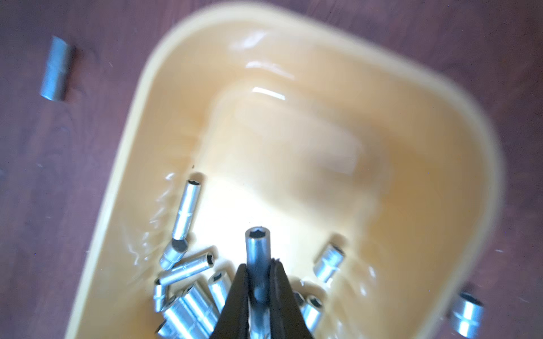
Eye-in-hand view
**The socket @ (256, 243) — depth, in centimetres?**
8.5

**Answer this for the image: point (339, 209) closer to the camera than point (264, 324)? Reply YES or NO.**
NO

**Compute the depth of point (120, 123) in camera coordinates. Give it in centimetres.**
15.4

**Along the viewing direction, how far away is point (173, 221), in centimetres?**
15.6

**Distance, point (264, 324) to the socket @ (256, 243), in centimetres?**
3.7

